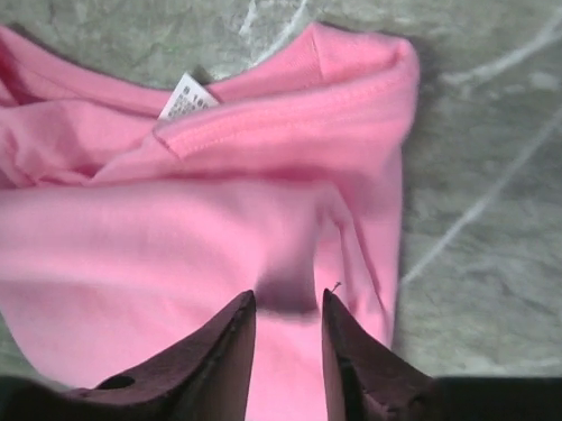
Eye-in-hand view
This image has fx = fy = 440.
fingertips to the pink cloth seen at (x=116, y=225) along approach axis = 4.9 cm
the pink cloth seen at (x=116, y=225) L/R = left
